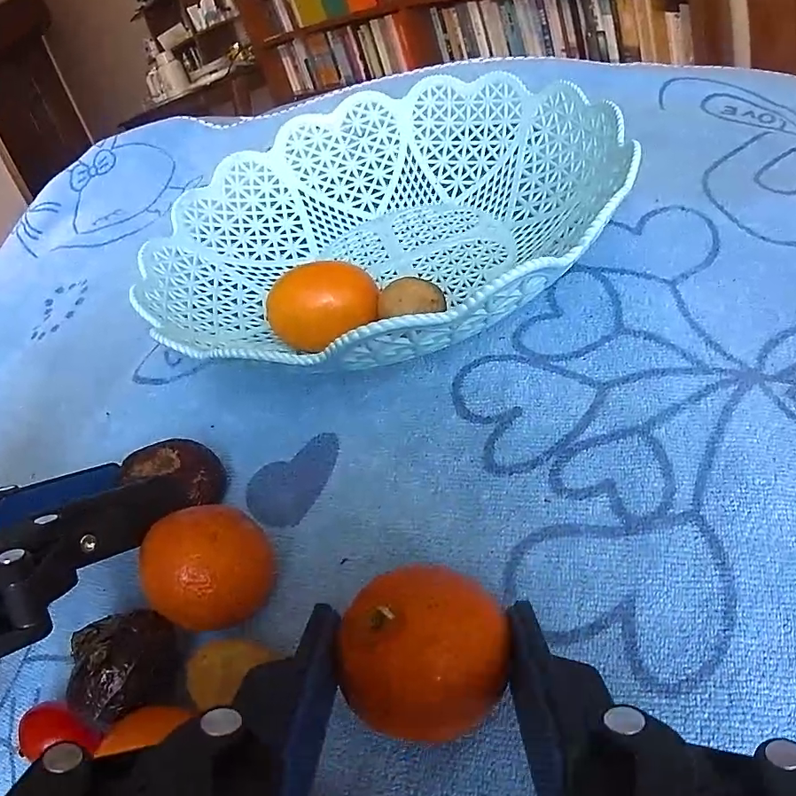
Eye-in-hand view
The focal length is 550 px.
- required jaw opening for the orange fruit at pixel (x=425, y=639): 3.4 cm
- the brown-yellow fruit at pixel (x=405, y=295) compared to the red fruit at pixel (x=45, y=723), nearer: The red fruit
